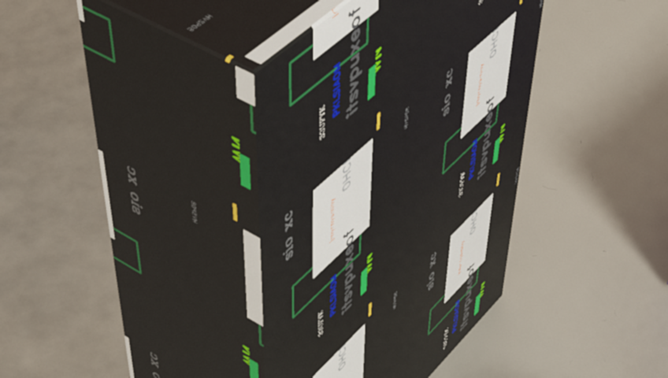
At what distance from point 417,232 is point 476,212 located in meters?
0.05

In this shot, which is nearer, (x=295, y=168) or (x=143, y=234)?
(x=295, y=168)

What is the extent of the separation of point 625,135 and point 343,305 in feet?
0.90

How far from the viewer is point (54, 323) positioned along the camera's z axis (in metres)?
1.75

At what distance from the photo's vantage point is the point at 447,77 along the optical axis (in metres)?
0.45

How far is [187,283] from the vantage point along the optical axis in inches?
16.71

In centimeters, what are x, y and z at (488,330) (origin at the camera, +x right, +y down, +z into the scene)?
(6.7, 6.1, 57.9)

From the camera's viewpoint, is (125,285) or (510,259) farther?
(510,259)

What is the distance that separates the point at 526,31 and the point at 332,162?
0.12 meters

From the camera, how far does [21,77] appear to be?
7.020ft

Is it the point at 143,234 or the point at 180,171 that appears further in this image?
the point at 143,234

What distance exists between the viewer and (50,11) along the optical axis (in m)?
2.27

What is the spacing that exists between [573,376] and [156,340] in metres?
0.19

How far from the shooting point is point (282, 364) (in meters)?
0.43

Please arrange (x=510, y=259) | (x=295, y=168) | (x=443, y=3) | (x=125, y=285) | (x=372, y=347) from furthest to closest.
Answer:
(x=510, y=259) > (x=372, y=347) > (x=125, y=285) > (x=443, y=3) > (x=295, y=168)

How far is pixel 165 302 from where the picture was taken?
0.44 m

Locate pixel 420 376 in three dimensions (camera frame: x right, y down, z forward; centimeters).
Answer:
(3.6, 7.7, 54.9)

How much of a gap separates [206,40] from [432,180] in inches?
5.58

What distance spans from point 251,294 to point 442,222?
0.378ft

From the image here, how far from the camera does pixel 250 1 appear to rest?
1.205 ft

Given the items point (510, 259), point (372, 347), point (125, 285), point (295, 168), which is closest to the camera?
point (295, 168)

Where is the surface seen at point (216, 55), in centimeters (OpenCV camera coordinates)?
(-3.1, -3.5, 35.0)

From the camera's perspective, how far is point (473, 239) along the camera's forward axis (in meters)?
0.53
